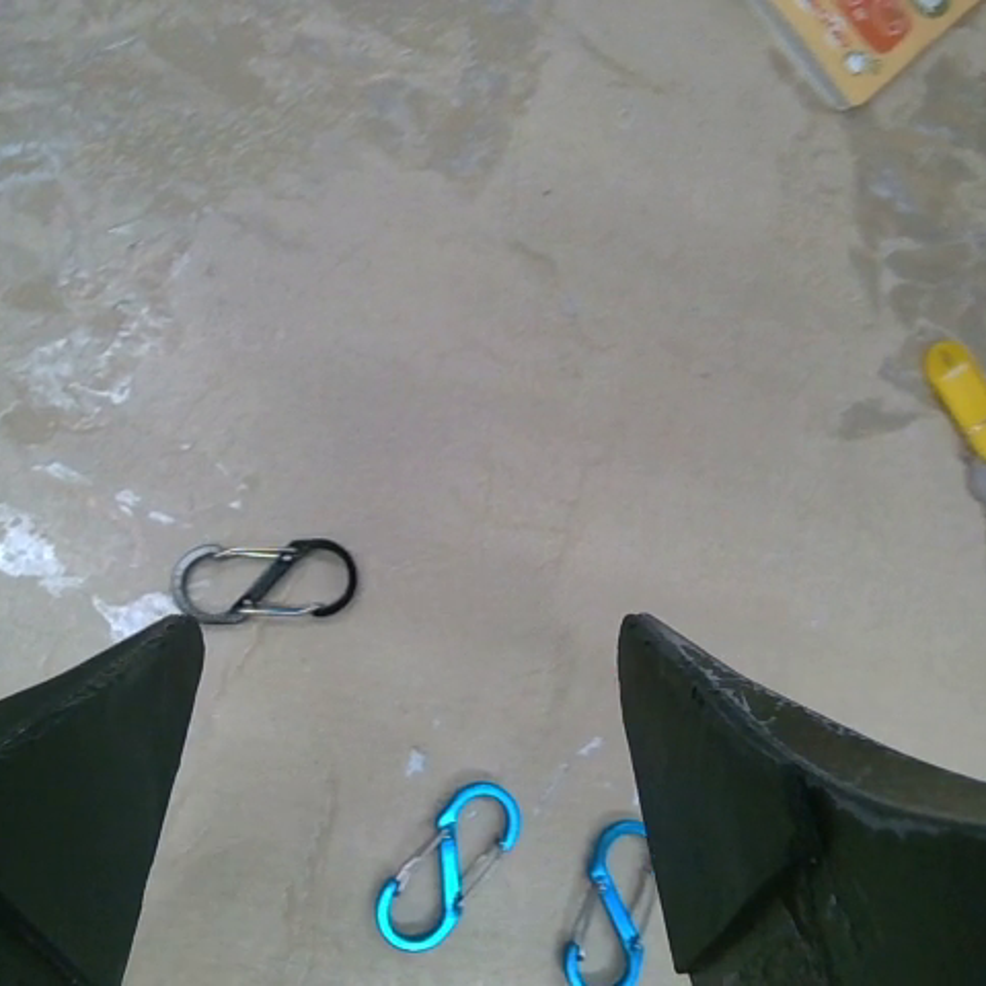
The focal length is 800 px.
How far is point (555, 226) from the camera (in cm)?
26.4
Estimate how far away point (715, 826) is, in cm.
9.5
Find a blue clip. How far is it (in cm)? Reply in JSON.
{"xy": [448, 851], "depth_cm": 22.7}
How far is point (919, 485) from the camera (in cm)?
28.1
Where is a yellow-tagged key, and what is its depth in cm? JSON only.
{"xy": [956, 374], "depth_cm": 28.6}
